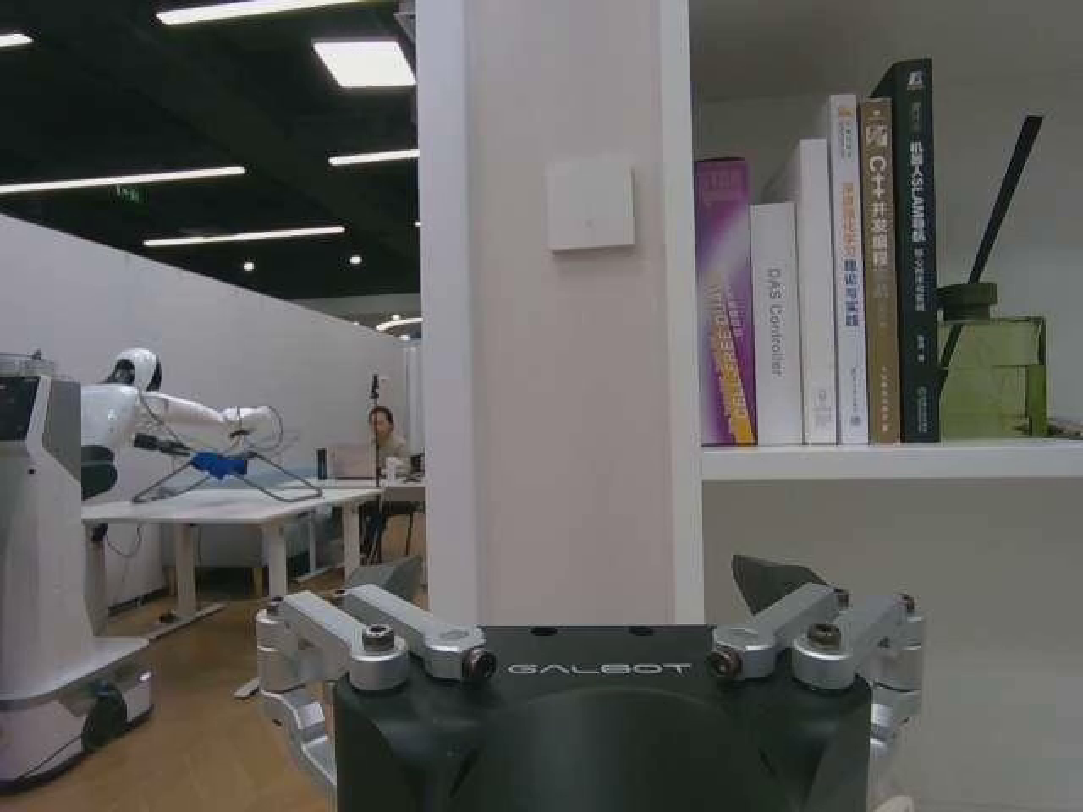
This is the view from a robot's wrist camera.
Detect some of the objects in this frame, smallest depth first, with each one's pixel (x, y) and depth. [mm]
- black book: [907, 83], 434 mm
- brown book: [875, 114], 437 mm
- white book: [838, 124], 440 mm
- white book: [802, 181], 443 mm
- white book: [774, 241], 453 mm
- purple book: [723, 241], 458 mm
- green glass diffuser bottle: [994, 373], 480 mm
- white square wall switch: [589, 205], 649 mm
- white table: [186, 511], 2743 mm
- laptop: [344, 460], 4320 mm

